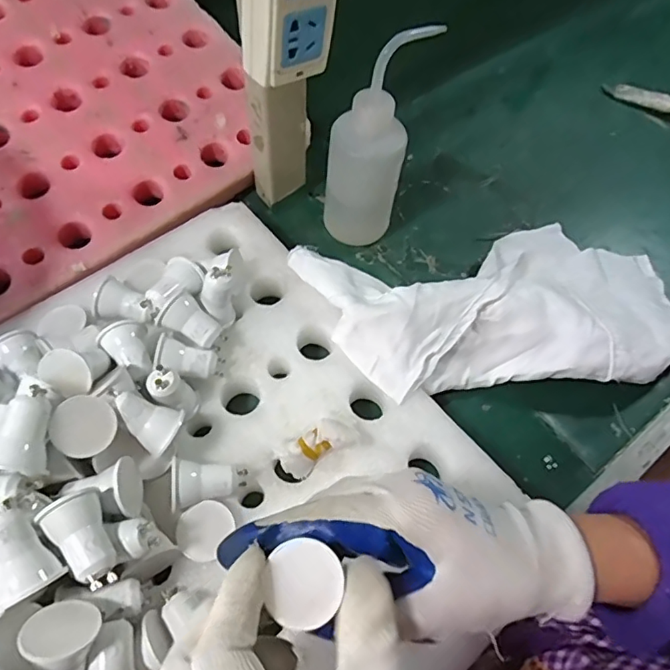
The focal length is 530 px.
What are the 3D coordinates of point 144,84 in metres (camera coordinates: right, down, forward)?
(-0.179, -0.235, 0.496)

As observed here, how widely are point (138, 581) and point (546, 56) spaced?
2.253 ft

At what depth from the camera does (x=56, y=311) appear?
39.2cm

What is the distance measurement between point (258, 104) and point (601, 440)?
377mm

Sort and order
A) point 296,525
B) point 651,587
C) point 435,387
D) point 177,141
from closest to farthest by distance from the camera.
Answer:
point 296,525 < point 651,587 < point 435,387 < point 177,141

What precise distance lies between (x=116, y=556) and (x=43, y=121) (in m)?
0.39

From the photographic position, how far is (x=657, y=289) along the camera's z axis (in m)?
0.48

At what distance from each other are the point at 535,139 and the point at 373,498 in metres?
0.48

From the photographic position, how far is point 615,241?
1.702 feet

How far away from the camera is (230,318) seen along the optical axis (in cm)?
40.0

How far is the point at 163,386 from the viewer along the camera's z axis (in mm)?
334

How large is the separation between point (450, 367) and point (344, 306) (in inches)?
3.79

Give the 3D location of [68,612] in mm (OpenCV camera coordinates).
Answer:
(-132, 137, 261)

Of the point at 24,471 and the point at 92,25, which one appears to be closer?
the point at 24,471

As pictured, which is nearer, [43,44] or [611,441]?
[611,441]

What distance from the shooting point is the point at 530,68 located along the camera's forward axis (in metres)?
0.62

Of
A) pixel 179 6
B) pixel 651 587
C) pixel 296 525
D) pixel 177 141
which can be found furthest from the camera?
pixel 179 6

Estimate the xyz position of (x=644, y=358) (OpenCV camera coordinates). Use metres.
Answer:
(0.242, 0.018, 0.414)

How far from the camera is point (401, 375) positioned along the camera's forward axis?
1.261 feet

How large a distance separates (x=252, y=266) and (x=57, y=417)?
185 mm

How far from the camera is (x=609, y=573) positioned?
0.860 feet

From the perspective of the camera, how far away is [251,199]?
50.9 centimetres

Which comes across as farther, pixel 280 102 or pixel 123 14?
pixel 123 14
